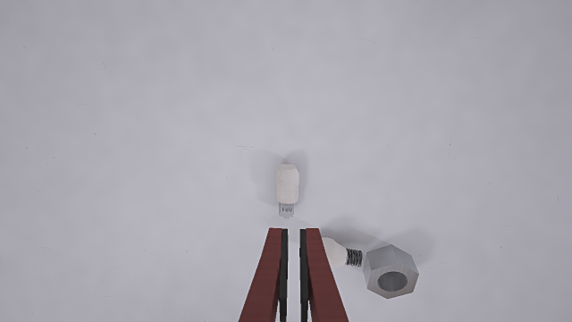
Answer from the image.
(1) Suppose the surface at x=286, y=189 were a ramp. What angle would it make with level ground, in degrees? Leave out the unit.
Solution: 0
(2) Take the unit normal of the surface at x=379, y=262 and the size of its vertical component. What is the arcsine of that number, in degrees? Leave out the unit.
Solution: 1
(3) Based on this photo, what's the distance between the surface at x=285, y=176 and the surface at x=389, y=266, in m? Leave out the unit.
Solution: 0.113
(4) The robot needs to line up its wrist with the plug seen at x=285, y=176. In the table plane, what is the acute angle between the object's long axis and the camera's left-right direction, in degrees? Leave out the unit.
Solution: 89
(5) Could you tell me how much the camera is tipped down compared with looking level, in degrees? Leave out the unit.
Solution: 62
